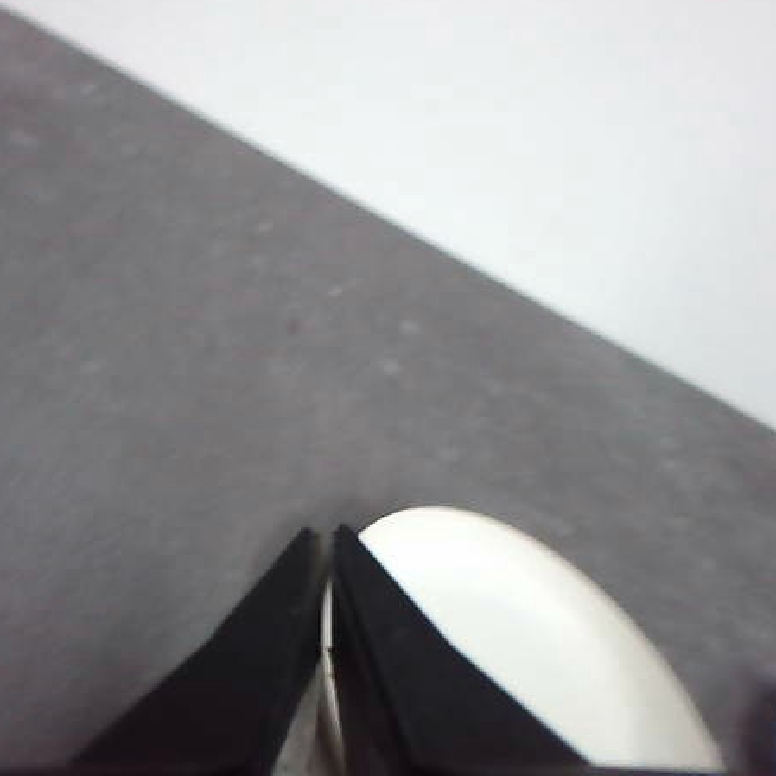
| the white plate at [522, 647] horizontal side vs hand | Right. |
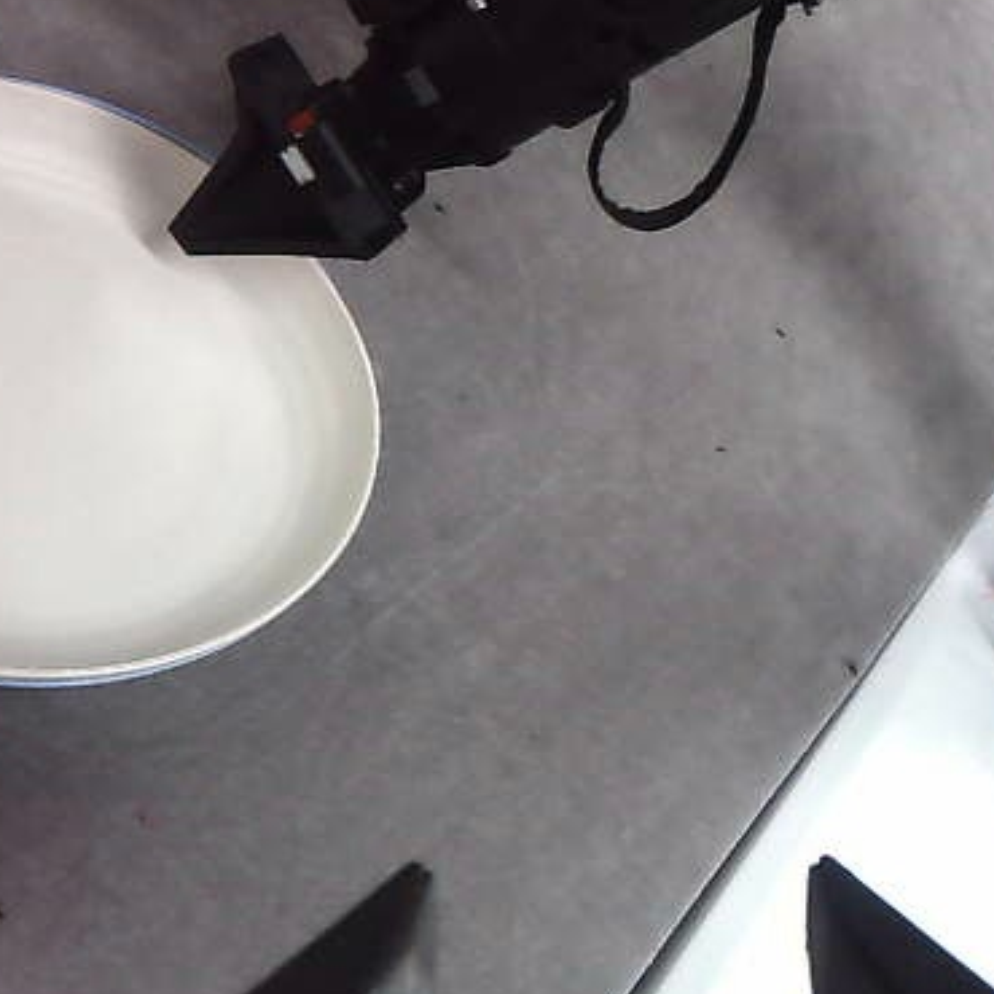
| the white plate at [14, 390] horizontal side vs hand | Left. |
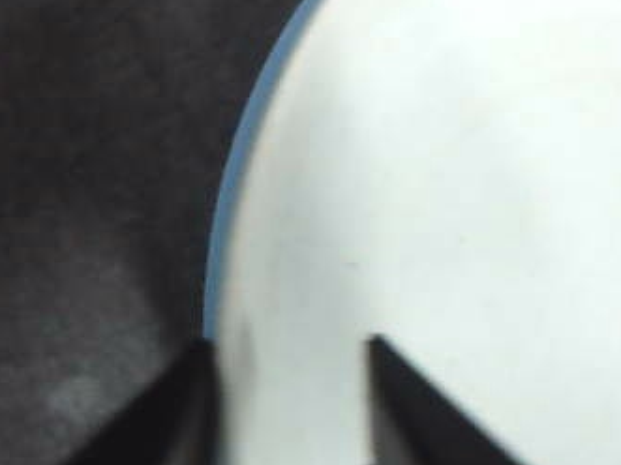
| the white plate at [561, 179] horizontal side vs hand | Right. |
